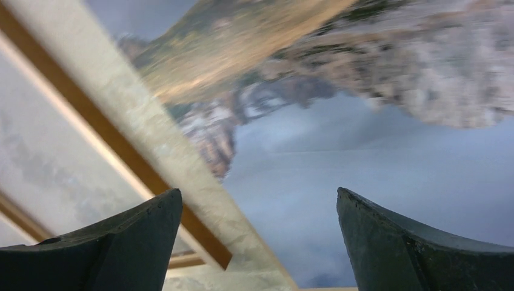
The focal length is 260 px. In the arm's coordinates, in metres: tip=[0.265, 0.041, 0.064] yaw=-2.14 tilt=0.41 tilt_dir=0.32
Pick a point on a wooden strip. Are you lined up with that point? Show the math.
Wooden strip: pixel (213, 250)
Where the gripper would land: (282, 148)
Error right in the picture ≈ -0.067 m
Error up in the picture ≈ -0.133 m
Picture right, in the arm's axes = (cos(yaw), sin(yaw)) = (cos(-2.14), sin(-2.14)) = (-0.539, -0.842)
Picture up, in the arm's axes = (-sin(yaw), cos(yaw)) = (0.842, -0.539)
Move = error right * picture right + error up * picture up = -0.067 * (-0.539, -0.842) + (-0.133) * (0.842, -0.539) = (-0.076, 0.128) m
New position = tip + move = (0.265, 0.041) + (-0.076, 0.128) = (0.189, 0.169) m
Length of the move = sqrt((-0.076)^2 + 0.128^2) = 0.149 m
Lined up (within 0.02 m)? 0.149 >= 0.02, so no
